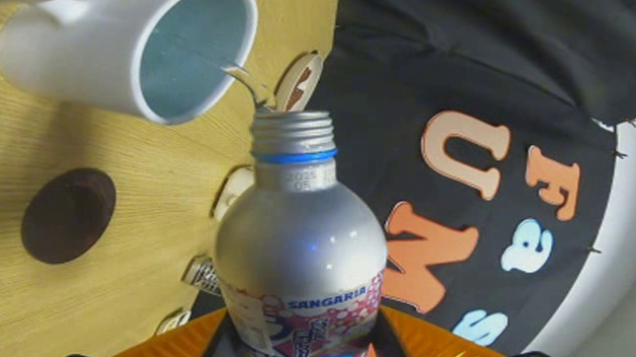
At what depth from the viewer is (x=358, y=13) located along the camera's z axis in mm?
989

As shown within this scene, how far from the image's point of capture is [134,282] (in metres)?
0.433

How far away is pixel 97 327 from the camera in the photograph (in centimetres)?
32.7

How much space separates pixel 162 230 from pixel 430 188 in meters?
0.677

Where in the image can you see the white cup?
(120, 46)

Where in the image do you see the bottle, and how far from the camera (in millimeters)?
(300, 263), 79 millimeters

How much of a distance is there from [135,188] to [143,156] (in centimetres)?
5.2

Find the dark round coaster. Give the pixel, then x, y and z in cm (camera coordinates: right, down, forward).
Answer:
(68,216), at (-22.4, 3.9, 23.2)

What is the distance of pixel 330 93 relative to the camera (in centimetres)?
97.6

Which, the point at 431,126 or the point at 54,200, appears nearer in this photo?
the point at 54,200

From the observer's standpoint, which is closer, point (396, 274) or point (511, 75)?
point (396, 274)

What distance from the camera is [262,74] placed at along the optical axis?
1.802 ft

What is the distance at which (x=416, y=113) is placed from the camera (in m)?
0.954

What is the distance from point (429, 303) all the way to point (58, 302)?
83.8 centimetres

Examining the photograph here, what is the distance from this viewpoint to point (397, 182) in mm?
877

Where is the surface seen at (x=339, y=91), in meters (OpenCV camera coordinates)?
(0.065, -0.342, 0.980)

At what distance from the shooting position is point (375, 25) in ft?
3.327

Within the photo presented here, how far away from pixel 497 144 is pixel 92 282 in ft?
3.547

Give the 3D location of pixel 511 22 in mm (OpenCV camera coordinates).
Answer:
(605, -653, 743)

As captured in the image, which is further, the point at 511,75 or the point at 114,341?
the point at 511,75
